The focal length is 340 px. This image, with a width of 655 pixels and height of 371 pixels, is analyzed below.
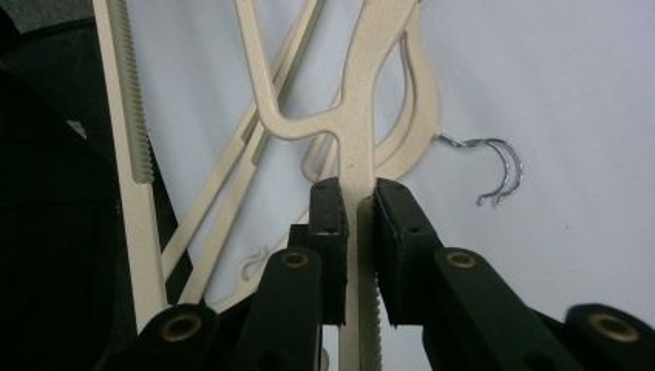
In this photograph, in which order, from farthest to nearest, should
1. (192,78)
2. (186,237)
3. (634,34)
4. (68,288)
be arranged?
(634,34) → (68,288) → (192,78) → (186,237)

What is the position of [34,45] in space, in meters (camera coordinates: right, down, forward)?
(-0.304, -0.145, 0.348)

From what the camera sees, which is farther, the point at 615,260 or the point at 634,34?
the point at 634,34

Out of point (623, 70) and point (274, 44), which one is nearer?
point (274, 44)

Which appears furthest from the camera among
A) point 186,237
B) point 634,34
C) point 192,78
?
point 634,34

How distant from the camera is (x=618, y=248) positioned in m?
0.268

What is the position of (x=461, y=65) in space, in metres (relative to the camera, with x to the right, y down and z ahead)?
(0.113, -0.101, 0.282)

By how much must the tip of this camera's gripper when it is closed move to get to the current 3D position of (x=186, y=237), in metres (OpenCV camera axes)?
(-0.106, 0.029, 0.118)

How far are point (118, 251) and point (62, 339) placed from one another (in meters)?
0.080

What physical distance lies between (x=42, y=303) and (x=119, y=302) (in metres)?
0.062

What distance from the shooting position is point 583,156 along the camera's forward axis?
0.279m

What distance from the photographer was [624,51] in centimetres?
30.2

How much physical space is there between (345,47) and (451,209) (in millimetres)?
155

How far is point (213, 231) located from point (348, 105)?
0.593 feet

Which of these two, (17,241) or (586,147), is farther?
(586,147)

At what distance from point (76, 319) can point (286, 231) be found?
0.212m

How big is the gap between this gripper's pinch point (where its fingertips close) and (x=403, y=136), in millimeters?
164

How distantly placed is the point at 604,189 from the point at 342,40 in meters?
0.249

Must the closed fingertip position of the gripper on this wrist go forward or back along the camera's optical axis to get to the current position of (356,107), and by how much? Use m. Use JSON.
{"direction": "back", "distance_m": 0.029}

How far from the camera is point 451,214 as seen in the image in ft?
0.848

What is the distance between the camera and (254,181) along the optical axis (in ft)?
0.807

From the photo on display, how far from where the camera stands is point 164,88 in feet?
0.821

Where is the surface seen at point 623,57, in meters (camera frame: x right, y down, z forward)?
(0.267, -0.115, 0.301)

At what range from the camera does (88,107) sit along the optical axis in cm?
33.9

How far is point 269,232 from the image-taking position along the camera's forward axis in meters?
0.241

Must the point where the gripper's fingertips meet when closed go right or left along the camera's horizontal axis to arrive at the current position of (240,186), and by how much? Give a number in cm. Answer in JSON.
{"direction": "left", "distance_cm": 7.1}

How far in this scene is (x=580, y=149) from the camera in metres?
0.280
